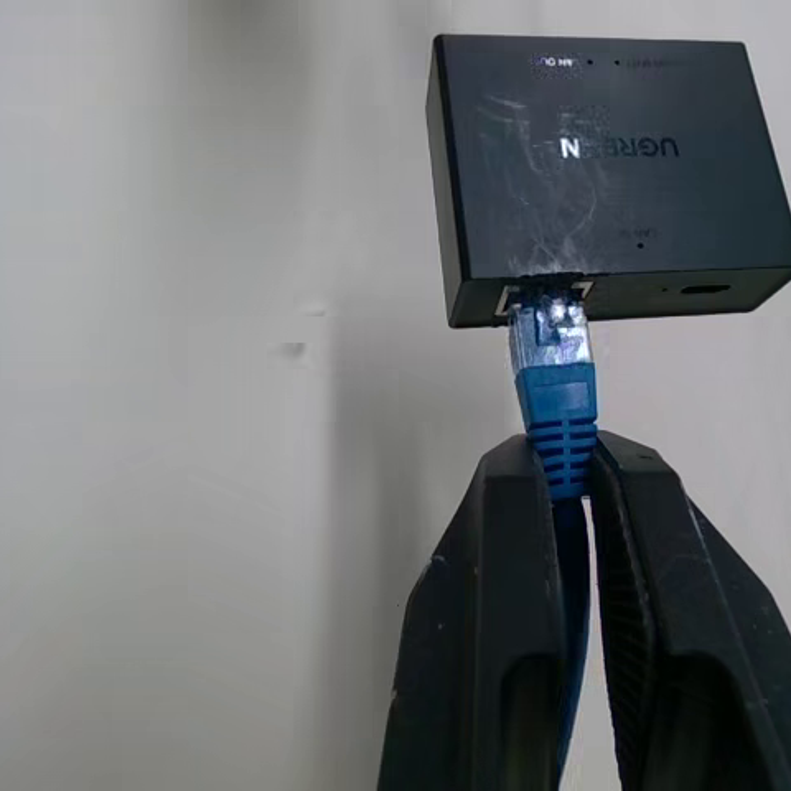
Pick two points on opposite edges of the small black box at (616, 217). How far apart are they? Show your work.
Physical span: about 4.7 cm
Edge pixels: (607, 40), (622, 316)
Span in pixels = sqrt((622 - 607)^2 + (316 - 40)^2) = 276 px
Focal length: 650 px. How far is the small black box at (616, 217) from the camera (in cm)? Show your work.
Depth = focal length * physical span / span in pixels = 650 * 4.7 / 276 = 11.1 cm
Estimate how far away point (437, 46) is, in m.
0.102
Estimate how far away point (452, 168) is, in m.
0.096
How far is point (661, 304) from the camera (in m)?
0.111
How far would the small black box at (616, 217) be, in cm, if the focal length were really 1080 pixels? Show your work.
Depth = focal length * physical span / span in pixels = 1080 * 4.7 / 276 = 18.4 cm
